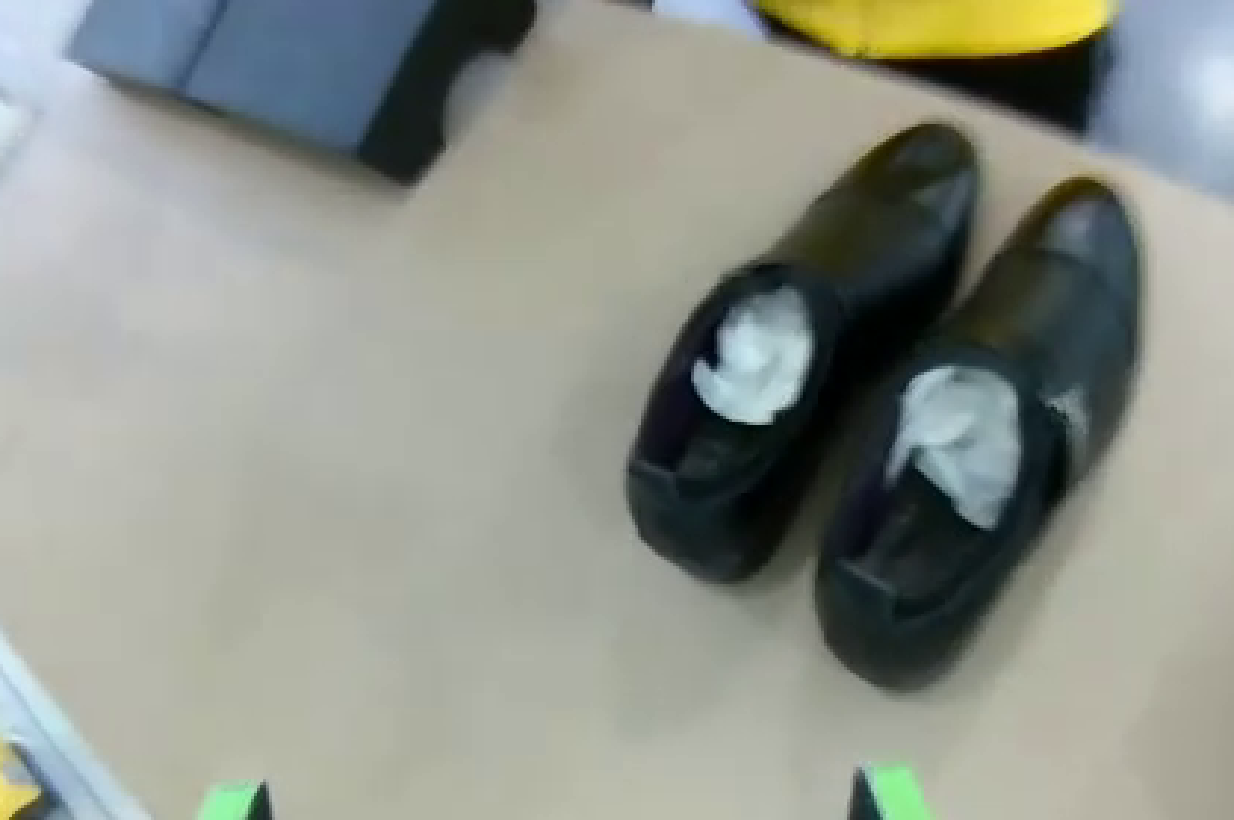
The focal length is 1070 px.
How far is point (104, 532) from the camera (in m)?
0.677
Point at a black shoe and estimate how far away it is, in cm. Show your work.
Position in the image: (872, 258)
Edges: (722, 281), (862, 379)
Size in pixels = sqrt((862 - 722)**2 + (379 - 281)**2) = 171 px
Actual size ~ 7.7 cm
Distance from the camera = focal length * actual size / size in pixels = 1070 * 7.7 / 171 = 48.2 cm
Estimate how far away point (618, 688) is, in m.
0.505
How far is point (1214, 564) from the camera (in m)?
0.415
